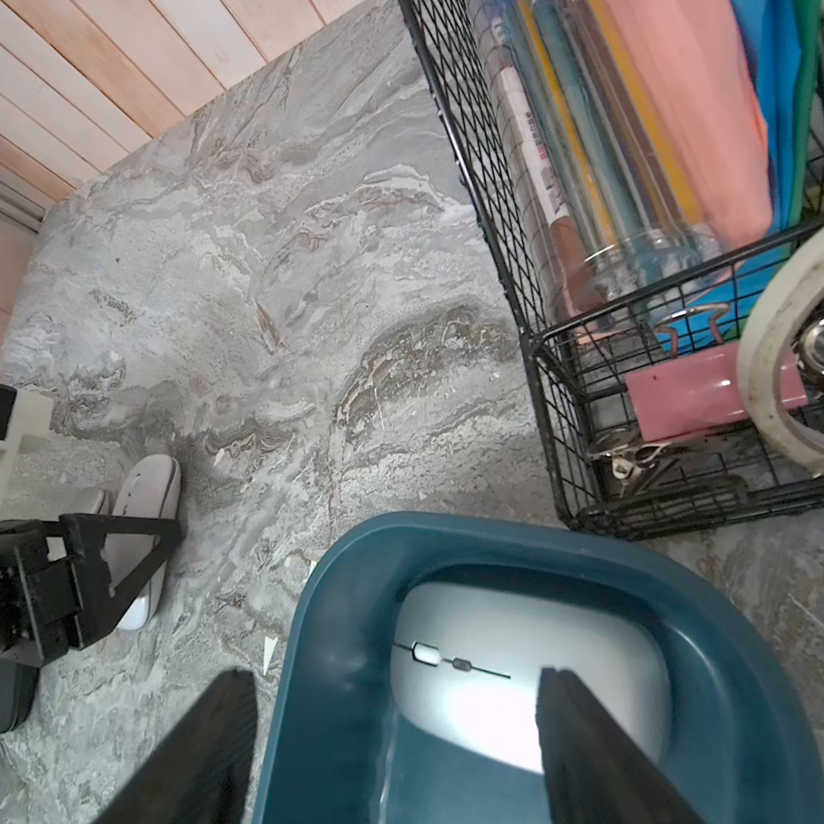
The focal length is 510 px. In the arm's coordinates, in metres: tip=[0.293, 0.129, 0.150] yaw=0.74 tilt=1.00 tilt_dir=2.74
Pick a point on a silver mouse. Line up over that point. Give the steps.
Silver mouse: pixel (608, 666)
Going straight down, the gripper lands at: (589, 668)
Gap right in the picture ≈ 0.013 m
Gap up in the picture ≈ 0.001 m
Picture right, in the arm's axes = (cos(yaw), sin(yaw)) = (cos(0.74), sin(0.74)) = (0.738, 0.674)
Picture up, in the arm's axes = (-sin(yaw), cos(yaw)) = (-0.674, 0.738)
Move = gap right × picture right + gap up × picture up = 0.013 × (0.738, 0.674) + 0.001 × (-0.674, 0.738) = (0.009, 0.010) m
Goal = tip + move = (0.293, 0.129) + (0.009, 0.010) = (0.302, 0.139) m
Distance to move = √(0.009² + 0.010²) = 0.013 m
Already lined up (within 0.02 m)? 0.013 < 0.02, so yes
